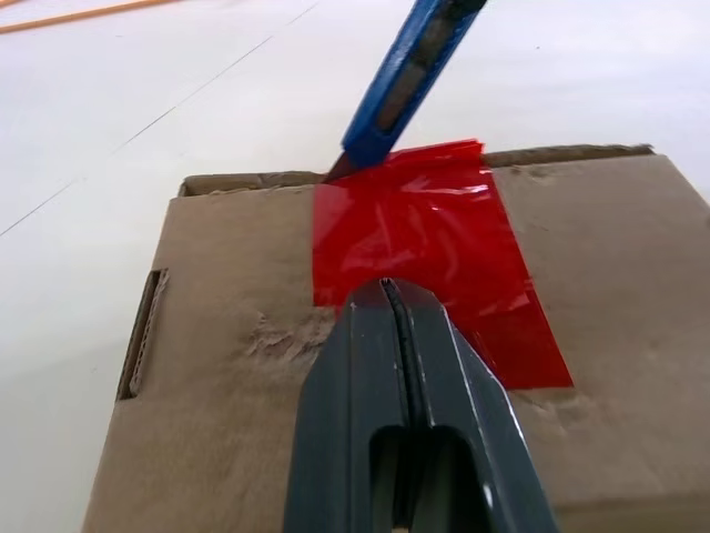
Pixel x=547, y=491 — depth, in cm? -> 7.4
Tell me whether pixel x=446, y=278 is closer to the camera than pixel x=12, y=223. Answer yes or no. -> yes
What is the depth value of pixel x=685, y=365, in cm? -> 8.8
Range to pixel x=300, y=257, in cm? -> 11.1
